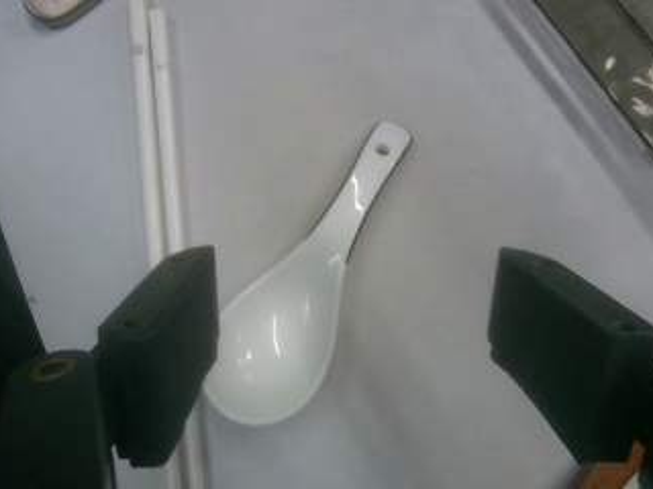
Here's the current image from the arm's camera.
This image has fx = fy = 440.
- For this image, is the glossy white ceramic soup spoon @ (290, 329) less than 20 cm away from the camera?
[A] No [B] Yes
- B
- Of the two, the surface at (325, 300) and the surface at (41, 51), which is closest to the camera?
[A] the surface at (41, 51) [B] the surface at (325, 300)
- B
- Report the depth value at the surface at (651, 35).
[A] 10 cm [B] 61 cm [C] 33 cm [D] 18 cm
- D
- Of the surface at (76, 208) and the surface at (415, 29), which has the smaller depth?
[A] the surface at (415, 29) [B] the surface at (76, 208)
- B
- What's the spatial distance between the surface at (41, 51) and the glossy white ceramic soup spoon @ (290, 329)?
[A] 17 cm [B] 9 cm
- A
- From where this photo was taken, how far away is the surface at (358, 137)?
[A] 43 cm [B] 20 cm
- B
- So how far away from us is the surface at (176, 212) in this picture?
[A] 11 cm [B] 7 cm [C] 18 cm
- C
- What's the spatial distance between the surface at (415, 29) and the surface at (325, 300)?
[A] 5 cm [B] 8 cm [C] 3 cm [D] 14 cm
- D
